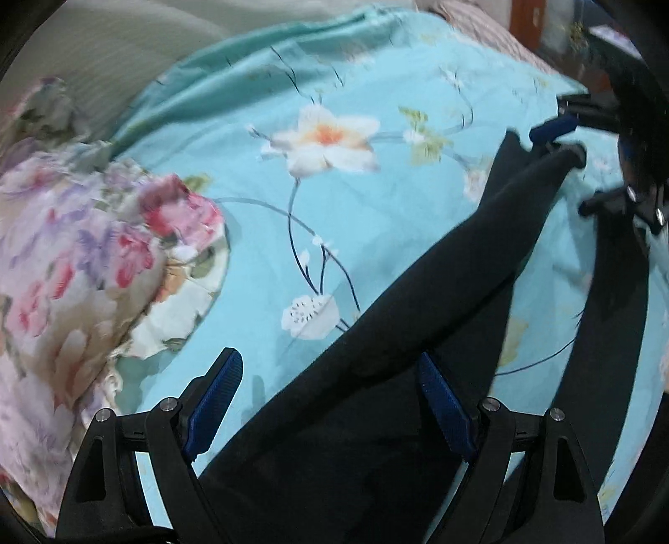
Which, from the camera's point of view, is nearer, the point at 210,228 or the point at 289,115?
the point at 210,228

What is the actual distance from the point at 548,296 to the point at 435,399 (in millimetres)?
140

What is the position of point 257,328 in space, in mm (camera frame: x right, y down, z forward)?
(-43, 29, 152)

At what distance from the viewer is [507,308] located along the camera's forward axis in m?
0.14

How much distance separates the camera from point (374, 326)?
0.360 ft

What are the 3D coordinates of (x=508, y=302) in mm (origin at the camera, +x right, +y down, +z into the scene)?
(117, 13, 138)

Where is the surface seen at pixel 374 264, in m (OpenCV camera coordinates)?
(0.029, -0.011, 0.166)

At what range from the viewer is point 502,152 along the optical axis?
0.18 metres

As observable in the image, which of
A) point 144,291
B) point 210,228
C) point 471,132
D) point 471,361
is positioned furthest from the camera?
point 471,132

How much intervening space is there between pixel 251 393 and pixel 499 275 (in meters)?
0.16

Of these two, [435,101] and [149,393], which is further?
[435,101]

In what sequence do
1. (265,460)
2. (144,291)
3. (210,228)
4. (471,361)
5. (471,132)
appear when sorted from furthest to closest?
1. (471,132)
2. (210,228)
3. (144,291)
4. (471,361)
5. (265,460)

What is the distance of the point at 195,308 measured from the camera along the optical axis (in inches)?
6.18

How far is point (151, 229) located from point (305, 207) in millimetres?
125

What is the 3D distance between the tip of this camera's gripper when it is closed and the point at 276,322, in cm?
4.0

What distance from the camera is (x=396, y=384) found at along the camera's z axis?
120 mm

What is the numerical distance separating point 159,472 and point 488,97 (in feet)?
1.37

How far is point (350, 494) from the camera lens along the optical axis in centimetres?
10.0

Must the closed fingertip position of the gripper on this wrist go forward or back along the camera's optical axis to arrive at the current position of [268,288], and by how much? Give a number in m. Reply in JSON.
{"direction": "forward", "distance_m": 0.032}

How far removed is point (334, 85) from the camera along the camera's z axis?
246 millimetres

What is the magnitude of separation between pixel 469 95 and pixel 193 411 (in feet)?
1.25

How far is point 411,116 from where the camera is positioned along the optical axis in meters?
0.22

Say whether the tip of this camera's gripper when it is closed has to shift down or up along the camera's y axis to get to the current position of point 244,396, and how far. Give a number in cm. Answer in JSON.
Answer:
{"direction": "down", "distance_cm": 3.3}

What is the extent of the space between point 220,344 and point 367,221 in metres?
0.13

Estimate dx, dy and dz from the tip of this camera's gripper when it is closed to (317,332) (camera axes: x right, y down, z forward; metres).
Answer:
(-0.006, -0.005, 0.019)

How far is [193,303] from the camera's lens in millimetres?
158

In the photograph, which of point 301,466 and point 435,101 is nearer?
point 301,466
